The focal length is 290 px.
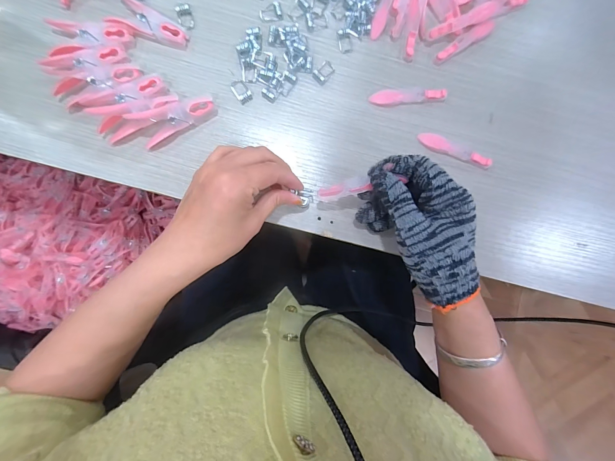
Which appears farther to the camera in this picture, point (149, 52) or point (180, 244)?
point (149, 52)

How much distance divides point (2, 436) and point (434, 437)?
302mm

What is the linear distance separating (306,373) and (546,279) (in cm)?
26.9

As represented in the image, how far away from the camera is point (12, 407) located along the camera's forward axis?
0.757 ft

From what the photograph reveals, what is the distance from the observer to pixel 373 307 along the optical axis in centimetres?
40.3

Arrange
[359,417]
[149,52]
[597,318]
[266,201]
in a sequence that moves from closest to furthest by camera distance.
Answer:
[359,417], [266,201], [149,52], [597,318]

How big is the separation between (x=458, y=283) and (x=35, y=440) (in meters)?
0.330

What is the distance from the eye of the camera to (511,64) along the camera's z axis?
31.2 cm

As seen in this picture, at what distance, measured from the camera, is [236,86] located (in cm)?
29.8

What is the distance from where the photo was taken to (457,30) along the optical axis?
0.980 ft

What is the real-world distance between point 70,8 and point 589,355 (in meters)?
1.571

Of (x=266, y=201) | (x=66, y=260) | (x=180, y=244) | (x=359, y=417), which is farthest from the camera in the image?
(x=66, y=260)

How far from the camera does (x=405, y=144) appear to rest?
0.303m

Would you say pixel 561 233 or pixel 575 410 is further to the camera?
pixel 575 410

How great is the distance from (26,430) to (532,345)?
4.295ft

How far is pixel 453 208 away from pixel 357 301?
0.217 metres

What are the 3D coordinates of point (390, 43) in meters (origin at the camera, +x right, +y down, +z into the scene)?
(0.087, -0.197, 0.306)

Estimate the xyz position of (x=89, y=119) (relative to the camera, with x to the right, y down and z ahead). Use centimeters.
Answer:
(-21.9, -11.1, 29.3)

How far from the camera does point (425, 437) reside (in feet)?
0.628

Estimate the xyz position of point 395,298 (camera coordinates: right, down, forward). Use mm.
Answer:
(125, 96, 413)

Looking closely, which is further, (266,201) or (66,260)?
(66,260)

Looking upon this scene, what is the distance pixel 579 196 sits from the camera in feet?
0.983

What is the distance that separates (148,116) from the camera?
0.916 feet
